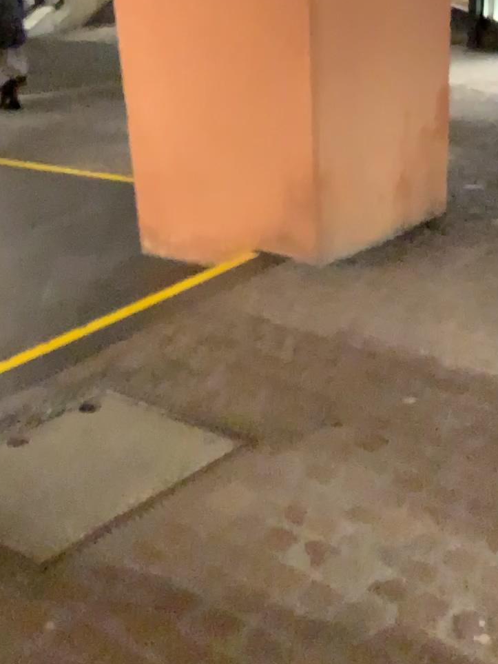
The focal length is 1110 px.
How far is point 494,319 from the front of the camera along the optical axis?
374 centimetres

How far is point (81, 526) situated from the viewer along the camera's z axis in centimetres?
256

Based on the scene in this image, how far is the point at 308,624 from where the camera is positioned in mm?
2196

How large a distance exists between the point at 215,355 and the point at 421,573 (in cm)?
130

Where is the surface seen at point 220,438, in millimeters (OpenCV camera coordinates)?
(-76, 287, 2965)

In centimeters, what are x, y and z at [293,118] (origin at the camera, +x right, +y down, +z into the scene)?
(16, -77, 409)

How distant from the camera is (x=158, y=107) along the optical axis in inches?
178

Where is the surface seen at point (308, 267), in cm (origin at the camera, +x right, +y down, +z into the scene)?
(23, -24, 423)

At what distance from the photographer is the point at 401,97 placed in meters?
4.50

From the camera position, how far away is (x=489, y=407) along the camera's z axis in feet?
10.2

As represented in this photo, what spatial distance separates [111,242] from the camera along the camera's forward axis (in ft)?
16.5

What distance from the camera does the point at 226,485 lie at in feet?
8.96

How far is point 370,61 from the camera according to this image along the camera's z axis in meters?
4.24
